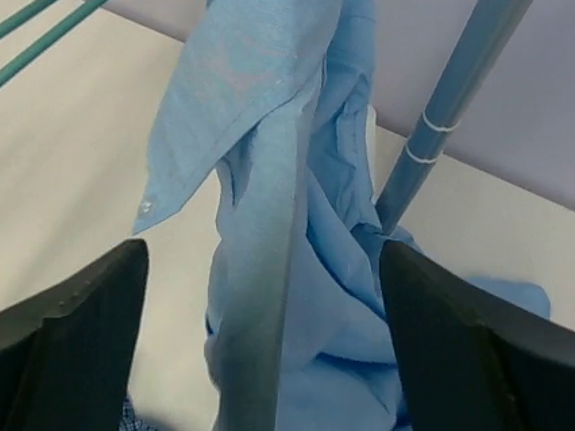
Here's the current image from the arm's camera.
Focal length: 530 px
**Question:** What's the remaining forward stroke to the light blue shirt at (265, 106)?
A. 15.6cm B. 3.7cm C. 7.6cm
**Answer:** B

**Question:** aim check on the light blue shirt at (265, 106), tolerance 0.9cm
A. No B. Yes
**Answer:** A

